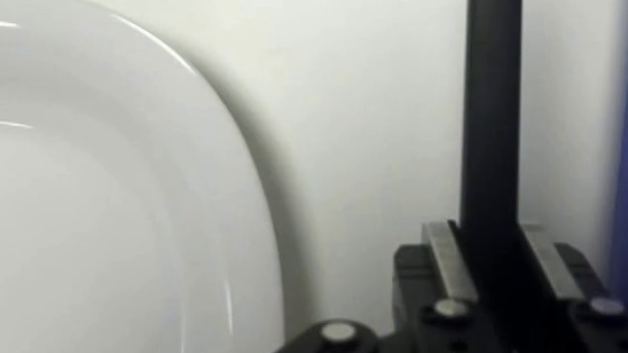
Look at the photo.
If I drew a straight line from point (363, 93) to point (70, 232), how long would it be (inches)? Best guess: 4.5 inches.
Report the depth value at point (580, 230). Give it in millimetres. I'd estimate 264 millimetres.
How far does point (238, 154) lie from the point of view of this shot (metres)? I'd estimate 0.248 metres.
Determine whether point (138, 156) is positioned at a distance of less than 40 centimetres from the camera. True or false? True.
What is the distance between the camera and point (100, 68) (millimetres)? Close to 239 millimetres.
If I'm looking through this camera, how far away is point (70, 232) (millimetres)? I'd estimate 281 millimetres.
